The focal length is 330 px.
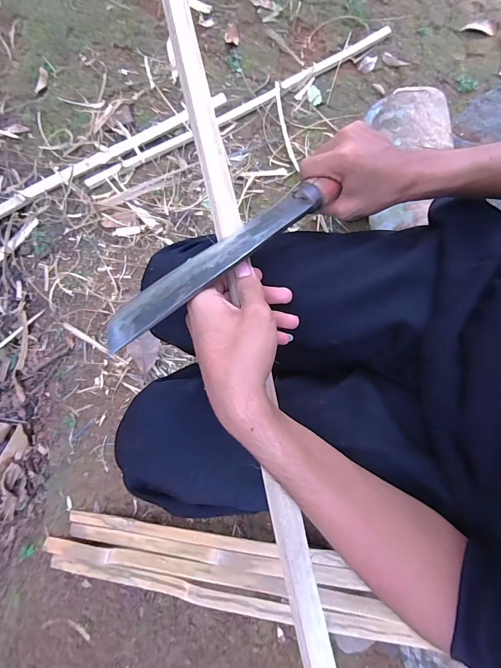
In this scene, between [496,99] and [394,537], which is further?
[496,99]

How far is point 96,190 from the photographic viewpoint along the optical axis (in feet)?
2.65

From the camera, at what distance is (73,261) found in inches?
32.10

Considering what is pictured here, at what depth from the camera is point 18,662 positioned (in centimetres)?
73.4

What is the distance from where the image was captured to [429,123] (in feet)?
1.77

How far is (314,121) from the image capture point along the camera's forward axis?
80.4 centimetres

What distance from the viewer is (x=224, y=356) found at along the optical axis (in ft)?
0.82

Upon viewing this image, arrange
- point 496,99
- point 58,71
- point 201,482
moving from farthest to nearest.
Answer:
point 58,71 → point 496,99 → point 201,482

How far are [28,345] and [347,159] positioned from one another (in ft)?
2.79

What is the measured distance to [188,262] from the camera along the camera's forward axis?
29.1 cm

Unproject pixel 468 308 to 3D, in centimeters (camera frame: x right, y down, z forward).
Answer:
(21.5, -2.9, 30.7)

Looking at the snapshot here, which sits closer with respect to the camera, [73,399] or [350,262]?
[350,262]

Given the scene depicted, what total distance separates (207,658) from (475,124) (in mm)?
1225

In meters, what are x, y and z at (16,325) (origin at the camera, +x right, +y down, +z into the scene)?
(-0.550, -0.035, 0.849)

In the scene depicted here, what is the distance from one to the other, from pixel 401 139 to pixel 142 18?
793mm

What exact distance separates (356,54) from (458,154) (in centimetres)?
76.1

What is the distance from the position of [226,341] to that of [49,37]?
3.518 ft

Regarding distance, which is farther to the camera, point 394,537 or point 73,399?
point 73,399

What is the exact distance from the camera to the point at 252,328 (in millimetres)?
254

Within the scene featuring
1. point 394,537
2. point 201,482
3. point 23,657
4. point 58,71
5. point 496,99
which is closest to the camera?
point 394,537

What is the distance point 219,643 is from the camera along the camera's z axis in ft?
2.42

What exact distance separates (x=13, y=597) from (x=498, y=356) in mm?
966

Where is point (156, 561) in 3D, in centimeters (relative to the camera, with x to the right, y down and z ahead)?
(-16.5, 41.0, 68.1)
